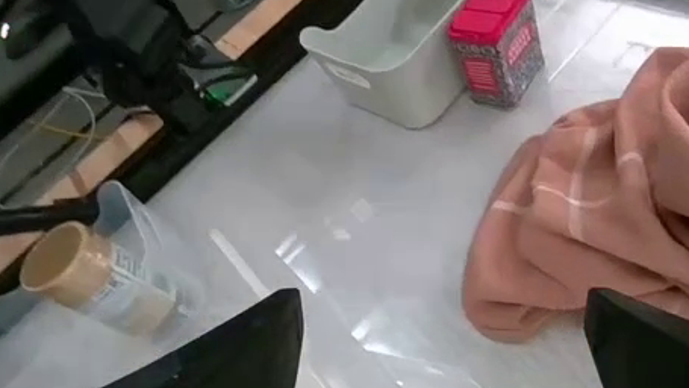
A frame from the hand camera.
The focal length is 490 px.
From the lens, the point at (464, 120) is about 438 millimeters away.
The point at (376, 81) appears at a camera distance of 415 millimeters.
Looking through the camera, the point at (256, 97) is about 606 millimeters away.
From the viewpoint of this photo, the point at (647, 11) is 412 millimeters away.
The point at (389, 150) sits 459 millimeters from the camera.
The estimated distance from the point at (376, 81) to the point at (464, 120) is 88 millimeters.
